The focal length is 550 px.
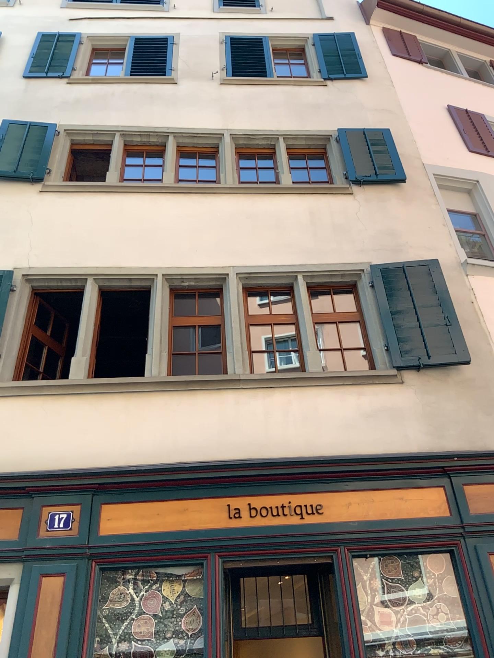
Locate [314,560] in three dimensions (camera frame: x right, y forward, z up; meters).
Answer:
(0.53, 4.41, -1.87)

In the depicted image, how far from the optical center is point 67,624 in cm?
410

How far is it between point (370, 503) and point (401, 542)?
376mm

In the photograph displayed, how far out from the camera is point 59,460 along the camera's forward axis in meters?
4.76

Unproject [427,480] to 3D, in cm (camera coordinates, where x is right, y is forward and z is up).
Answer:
(153, 470, -131)

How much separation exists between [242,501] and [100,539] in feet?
3.88

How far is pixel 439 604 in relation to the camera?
4.31 meters

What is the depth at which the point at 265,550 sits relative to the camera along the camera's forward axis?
445 cm

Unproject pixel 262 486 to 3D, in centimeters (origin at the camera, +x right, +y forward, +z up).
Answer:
(12, 470, -135)

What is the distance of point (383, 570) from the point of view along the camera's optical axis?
442 centimetres

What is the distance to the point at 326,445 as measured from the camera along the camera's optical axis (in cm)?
491

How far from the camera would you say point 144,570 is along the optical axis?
4.43m

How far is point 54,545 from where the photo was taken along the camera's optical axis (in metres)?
4.39

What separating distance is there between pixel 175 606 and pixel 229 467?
3.75ft

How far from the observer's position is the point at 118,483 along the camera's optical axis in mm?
4633
